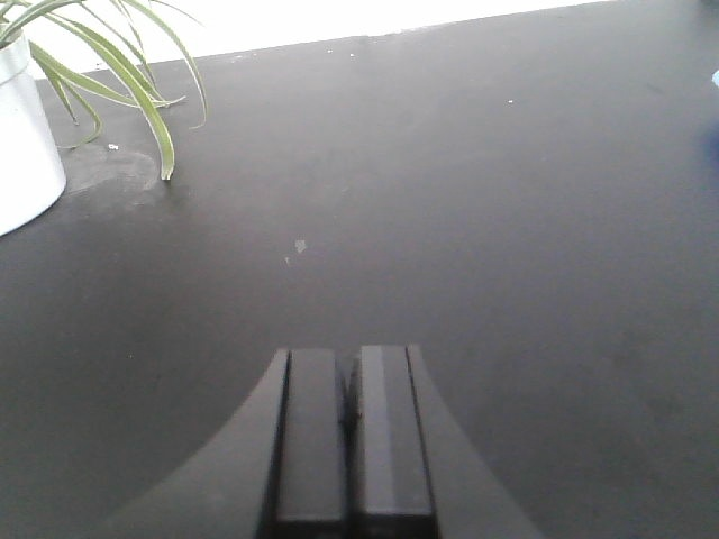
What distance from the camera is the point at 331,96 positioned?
604mm

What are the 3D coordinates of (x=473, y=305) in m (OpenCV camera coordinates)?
(0.070, 0.033, 0.317)

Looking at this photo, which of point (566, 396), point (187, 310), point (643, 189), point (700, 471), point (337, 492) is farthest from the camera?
point (643, 189)

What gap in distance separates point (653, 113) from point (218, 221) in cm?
37.0

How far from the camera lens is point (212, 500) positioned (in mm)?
70

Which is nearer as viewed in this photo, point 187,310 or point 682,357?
point 682,357

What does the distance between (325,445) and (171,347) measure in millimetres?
254

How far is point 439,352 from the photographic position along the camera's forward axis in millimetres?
293

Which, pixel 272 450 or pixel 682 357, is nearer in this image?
pixel 272 450

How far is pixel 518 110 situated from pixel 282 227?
25.2cm

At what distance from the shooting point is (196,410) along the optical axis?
284 millimetres

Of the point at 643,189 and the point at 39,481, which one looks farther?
the point at 643,189

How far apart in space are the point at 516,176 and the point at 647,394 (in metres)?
0.203

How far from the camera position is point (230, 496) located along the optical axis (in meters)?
0.072

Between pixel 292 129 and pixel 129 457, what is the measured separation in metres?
0.356

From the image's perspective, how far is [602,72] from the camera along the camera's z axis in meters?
0.552

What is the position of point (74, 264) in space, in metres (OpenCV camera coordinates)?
(-0.201, 0.012, 0.406)

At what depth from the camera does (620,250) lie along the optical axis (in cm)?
33.7

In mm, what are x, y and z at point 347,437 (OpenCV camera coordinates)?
(-1, 33, 96)

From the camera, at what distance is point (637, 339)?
11.11 inches

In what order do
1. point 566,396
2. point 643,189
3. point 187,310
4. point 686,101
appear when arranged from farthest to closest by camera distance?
point 686,101
point 643,189
point 187,310
point 566,396

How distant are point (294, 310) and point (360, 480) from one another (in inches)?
9.98

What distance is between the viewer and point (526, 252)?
0.347 meters
